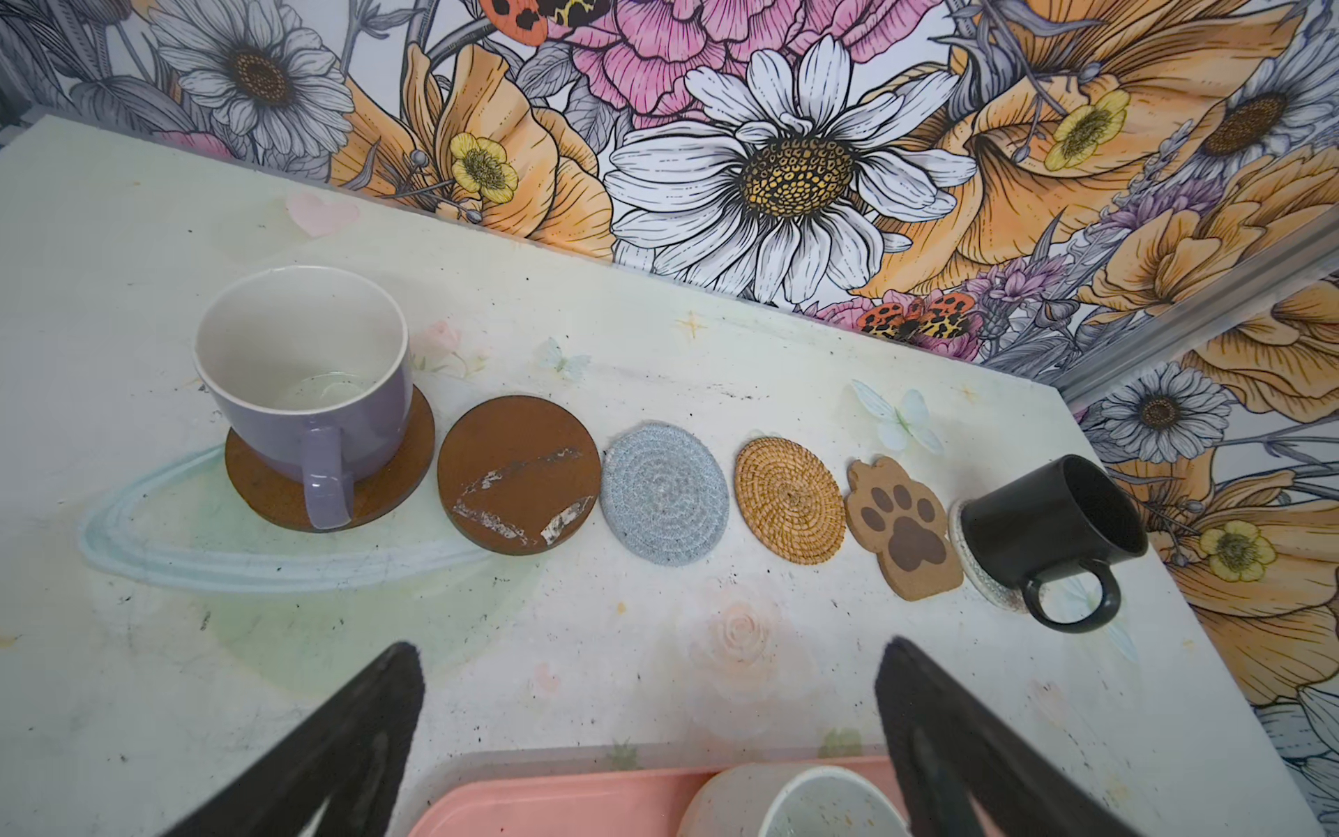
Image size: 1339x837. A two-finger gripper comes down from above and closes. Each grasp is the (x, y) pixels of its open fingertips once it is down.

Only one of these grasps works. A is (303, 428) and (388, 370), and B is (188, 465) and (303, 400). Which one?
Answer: B

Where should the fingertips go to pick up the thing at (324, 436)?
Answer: [[224, 446], [425, 383]]

